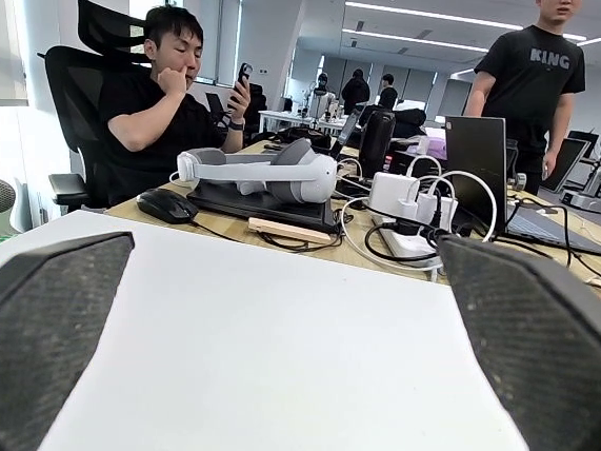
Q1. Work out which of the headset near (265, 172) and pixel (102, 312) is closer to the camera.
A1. pixel (102, 312)

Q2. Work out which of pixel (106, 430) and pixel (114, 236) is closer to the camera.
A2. pixel (114, 236)

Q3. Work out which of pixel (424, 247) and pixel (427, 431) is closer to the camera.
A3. pixel (427, 431)

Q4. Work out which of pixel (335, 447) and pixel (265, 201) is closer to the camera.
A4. pixel (335, 447)

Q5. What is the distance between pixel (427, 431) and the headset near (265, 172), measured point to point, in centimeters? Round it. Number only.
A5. 42

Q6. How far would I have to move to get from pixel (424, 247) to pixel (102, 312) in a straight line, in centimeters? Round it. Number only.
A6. 48

